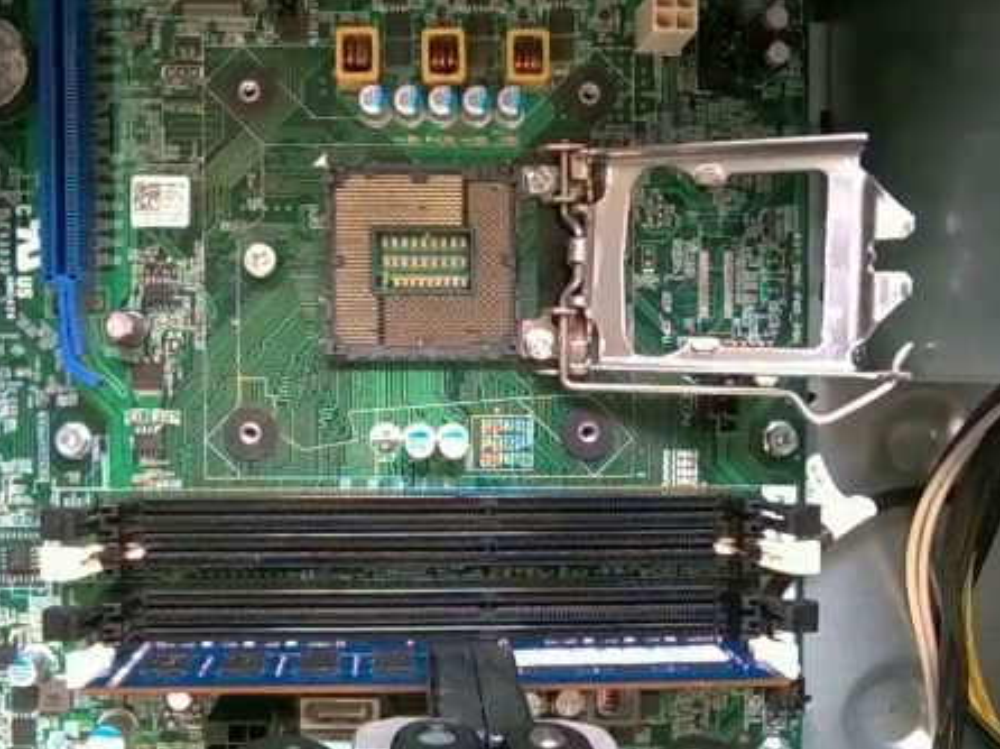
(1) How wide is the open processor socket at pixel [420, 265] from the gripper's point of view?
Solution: 0.040 m
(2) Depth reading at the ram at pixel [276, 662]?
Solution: 0.184 m
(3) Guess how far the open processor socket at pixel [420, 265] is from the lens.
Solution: 0.196 m
